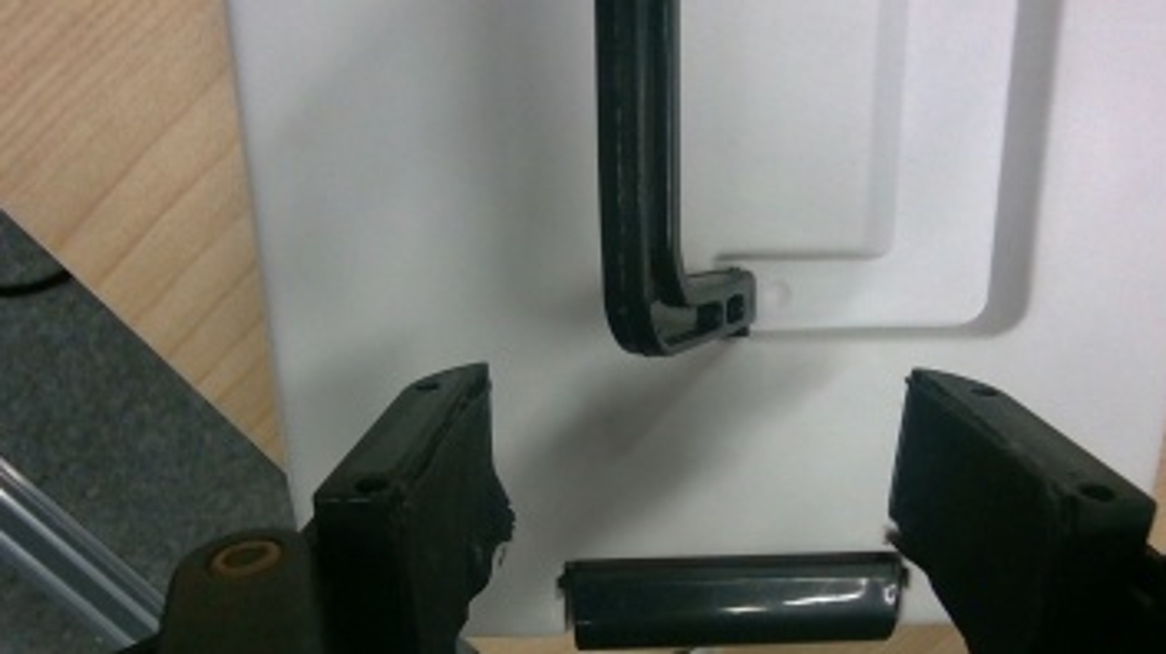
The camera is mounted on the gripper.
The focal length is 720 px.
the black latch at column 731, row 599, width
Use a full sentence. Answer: The black latch at column 731, row 599 is approximately 2 cm in width.
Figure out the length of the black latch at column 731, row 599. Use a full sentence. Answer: A ruler laid along the black latch at column 731, row 599 would read about 7 cm.
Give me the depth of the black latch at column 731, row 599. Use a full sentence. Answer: The depth at the black latch at column 731, row 599 is 15 cm.
